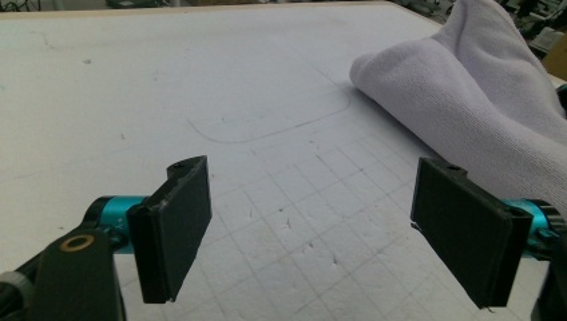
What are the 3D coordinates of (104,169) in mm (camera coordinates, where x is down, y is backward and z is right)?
(5, -161, -100)

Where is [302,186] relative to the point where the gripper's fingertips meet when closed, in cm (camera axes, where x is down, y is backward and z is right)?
(0.8, -6.4, 0.2)

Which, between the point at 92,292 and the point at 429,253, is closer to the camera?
the point at 92,292

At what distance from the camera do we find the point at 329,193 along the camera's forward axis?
6.97 inches

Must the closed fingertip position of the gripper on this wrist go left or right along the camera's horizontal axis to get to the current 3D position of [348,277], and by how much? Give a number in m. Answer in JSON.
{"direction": "right", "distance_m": 0.022}

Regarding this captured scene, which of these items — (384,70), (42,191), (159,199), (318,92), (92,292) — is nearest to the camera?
(92,292)

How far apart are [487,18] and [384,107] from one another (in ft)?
0.390

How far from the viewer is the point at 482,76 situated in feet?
0.786

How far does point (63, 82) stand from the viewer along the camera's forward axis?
20.9 centimetres

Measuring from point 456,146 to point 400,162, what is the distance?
42 millimetres

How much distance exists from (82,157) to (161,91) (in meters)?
0.080

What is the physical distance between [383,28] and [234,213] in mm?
395

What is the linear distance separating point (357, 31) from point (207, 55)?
228 millimetres

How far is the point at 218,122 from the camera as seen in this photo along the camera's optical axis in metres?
0.207

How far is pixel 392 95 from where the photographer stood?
23.9 centimetres

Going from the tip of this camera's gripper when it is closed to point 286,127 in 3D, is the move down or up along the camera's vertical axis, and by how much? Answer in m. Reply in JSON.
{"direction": "up", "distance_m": 0.032}

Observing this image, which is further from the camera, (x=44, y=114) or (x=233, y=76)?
(x=233, y=76)

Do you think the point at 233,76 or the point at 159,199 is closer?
the point at 159,199

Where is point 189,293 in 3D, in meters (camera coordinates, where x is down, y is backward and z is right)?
(0.056, -0.123, -0.040)

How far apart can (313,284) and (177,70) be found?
205 mm

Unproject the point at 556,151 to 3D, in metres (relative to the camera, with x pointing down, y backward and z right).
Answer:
(-0.005, -0.174, 0.165)

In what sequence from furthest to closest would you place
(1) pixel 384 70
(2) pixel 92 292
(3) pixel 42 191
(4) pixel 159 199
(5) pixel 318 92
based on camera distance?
(5) pixel 318 92
(1) pixel 384 70
(3) pixel 42 191
(4) pixel 159 199
(2) pixel 92 292

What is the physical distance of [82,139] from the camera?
0.173 meters

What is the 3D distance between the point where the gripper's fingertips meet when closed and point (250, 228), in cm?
5.3

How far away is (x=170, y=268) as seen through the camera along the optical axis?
2.72 inches

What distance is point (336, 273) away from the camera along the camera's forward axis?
0.462 ft

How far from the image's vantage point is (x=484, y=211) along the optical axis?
69mm
